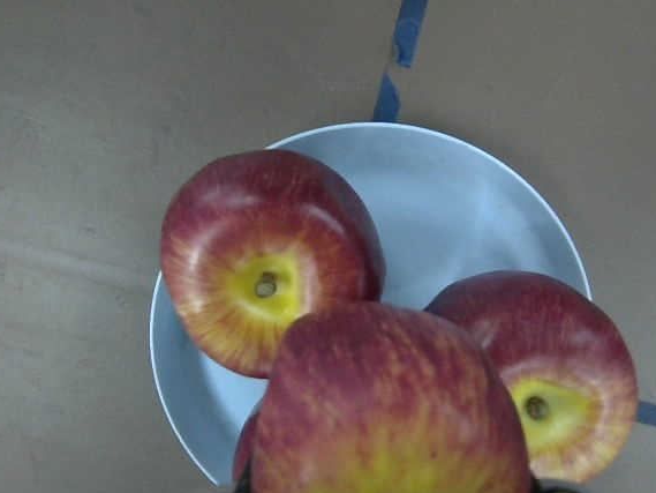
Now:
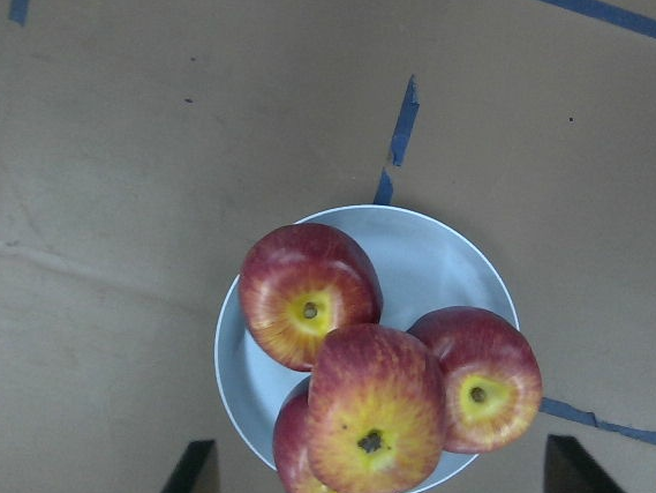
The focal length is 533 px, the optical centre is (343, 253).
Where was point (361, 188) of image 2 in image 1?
[353, 103]
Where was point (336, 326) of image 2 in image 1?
[308, 308]
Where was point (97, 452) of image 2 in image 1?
[16, 478]
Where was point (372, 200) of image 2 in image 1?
[370, 118]
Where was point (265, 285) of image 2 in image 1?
[190, 246]
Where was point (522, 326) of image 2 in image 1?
[595, 297]
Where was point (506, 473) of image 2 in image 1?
out of view
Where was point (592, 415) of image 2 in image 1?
out of view
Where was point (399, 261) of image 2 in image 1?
[411, 209]
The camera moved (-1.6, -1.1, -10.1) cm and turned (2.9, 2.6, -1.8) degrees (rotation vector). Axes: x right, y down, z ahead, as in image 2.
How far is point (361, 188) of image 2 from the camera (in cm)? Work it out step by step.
In image 1: (353, 103)
Lens distortion: small
Without the rotation = (353, 103) rotated by (-2.9, -2.6, 1.8) degrees = (333, 132)
Shift in y = 132 - 188 = -56 px
Pixels from centre = 132 - 253 = -121 px
Depth = (focal length * move down - pixels from centre * move ahead) / shift = (533 * (-1.1) - (-121) * (-10.1)) / (-56) = (-586.3 - 1222.1) / (-56) = -1808.4 / (-56) = 32.3 cm
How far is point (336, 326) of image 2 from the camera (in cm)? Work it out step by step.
In image 1: (308, 308)
Lens distortion: small
Without the rotation = (308, 308) rotated by (-2.9, -2.6, 1.8) degrees = (281, 334)
Shift in x = 281 - 336 = -55 px
Pixels from centre = 281 - 343 = -62 px
Depth = (focal length * move right - pixels from centre * move ahead) / shift = (533 * (-1.6) - (-62) * (-10.1)) / (-55) = (-852.8 - 626.2) / (-55) = -1479 / (-55) = 26.9 cm
